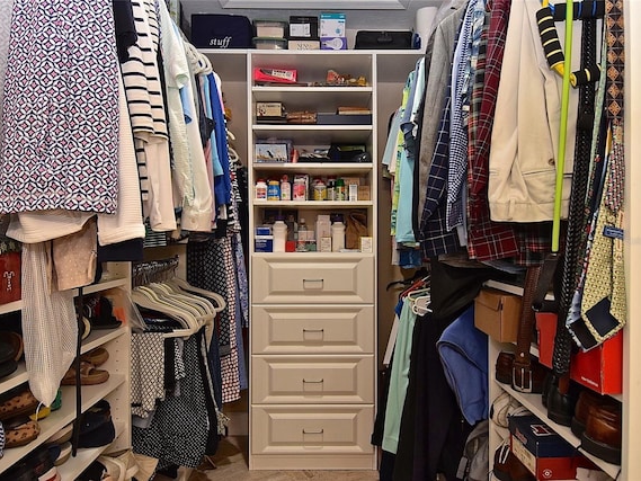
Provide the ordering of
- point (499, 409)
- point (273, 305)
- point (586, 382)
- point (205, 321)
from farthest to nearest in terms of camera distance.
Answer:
1. point (273, 305)
2. point (205, 321)
3. point (499, 409)
4. point (586, 382)

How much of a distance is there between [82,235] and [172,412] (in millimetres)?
876

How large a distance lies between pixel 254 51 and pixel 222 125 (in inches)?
24.4

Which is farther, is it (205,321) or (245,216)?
(245,216)

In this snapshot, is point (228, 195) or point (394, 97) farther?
point (394, 97)

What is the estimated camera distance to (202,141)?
174 centimetres

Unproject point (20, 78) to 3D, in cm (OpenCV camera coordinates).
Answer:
(-56, -31, 99)

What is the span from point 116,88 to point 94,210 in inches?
10.1

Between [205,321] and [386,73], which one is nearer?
[205,321]

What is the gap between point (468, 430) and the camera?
179cm

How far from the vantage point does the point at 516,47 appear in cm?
119

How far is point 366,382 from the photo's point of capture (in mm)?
2454

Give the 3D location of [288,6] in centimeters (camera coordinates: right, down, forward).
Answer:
(-15, -113, 256)

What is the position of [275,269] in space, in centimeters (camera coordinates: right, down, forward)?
(-21, 13, 242)

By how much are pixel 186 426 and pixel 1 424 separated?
76cm

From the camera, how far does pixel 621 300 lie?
960mm

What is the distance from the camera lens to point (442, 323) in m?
1.81

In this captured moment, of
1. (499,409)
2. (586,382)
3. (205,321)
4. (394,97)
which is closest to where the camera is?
(586,382)

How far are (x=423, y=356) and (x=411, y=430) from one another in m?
0.26

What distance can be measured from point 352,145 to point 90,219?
70.7 inches

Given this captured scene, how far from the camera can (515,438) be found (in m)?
1.44

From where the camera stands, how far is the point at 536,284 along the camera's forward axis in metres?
1.26

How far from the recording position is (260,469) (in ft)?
8.10
